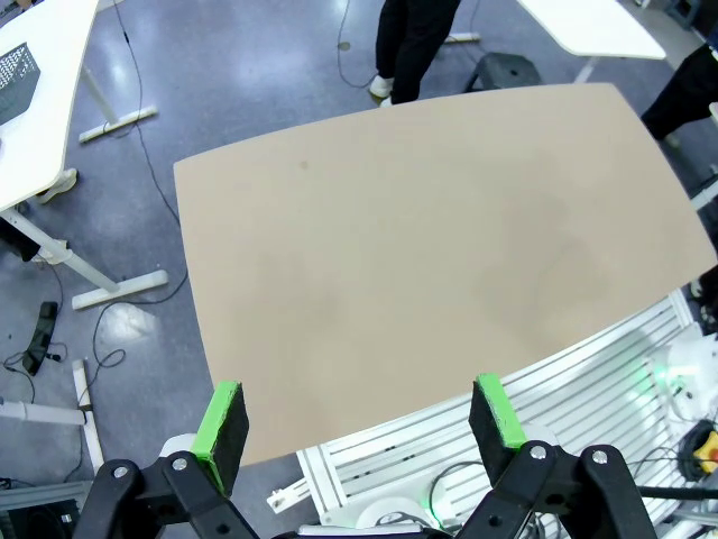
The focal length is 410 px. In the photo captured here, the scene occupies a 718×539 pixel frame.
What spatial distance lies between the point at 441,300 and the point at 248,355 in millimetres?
340

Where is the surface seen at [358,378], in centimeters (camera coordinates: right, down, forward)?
(0.2, 16.4, 64.1)

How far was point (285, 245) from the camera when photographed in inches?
28.20

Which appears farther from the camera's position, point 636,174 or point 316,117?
point 316,117

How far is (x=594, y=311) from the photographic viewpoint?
69.7 cm

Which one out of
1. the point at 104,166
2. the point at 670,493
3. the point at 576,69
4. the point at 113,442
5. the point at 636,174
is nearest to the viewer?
the point at 670,493

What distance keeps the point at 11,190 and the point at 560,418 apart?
1410mm

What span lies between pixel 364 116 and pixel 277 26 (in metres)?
1.924

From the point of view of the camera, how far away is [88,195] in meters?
1.738

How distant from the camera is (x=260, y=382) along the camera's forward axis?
2.069ft

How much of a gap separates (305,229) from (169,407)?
3.649 ft

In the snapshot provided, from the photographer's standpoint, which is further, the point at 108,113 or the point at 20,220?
the point at 108,113

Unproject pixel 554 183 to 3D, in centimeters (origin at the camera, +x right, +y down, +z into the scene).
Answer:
(42.7, -20.1, 79.4)

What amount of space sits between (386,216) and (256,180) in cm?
26.2

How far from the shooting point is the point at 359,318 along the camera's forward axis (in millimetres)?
676

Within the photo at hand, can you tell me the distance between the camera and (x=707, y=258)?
29.87 inches

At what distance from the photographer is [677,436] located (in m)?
0.732

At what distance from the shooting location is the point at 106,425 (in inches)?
53.85

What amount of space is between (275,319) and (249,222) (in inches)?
7.51

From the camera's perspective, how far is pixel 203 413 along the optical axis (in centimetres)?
142.2

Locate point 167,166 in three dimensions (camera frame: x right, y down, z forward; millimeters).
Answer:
(-932, -540, 1806)

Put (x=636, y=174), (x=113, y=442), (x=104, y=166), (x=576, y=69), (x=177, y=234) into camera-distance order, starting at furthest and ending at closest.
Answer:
1. (x=576, y=69)
2. (x=104, y=166)
3. (x=177, y=234)
4. (x=113, y=442)
5. (x=636, y=174)

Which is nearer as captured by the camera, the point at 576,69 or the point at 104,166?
the point at 104,166
